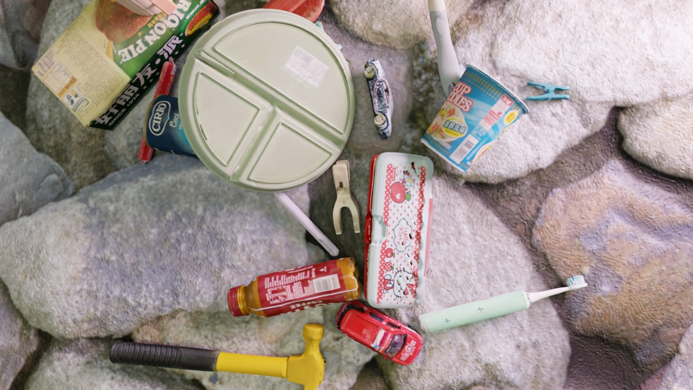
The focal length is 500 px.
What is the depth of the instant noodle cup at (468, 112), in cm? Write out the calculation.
Endpoints: (501, 84), (447, 162)
True span ~ 11.9 cm
Apparent span = sqrt((501 - 447)**2 + (162 - 84)**2) = 95 px
Distance from the camera = focal length * true span / apparent span = 500 * 11.9 / 95 = 62.6 cm
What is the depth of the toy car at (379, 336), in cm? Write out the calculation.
Endpoints: (339, 310), (418, 353)
True span ~ 12.1 cm
Apparent span = sqrt((418 - 339)**2 + (353 - 310)**2) = 90 px
Distance from the camera = focal length * true span / apparent span = 500 * 12.1 / 90 = 67.2 cm
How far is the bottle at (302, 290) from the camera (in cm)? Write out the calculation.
Endpoints: (227, 303), (357, 277)
True span ~ 17.7 cm
Apparent span = sqrt((357 - 227)**2 + (303 - 277)**2) = 133 px
Distance from the camera = focal length * true span / apparent span = 500 * 17.7 / 133 = 66.5 cm
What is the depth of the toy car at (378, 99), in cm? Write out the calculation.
Endpoints: (371, 59), (388, 138)
True span ~ 10.5 cm
Apparent span = sqrt((388 - 371)**2 + (138 - 59)**2) = 81 px
Distance from the camera = focal length * true span / apparent span = 500 * 10.5 / 81 = 64.8 cm
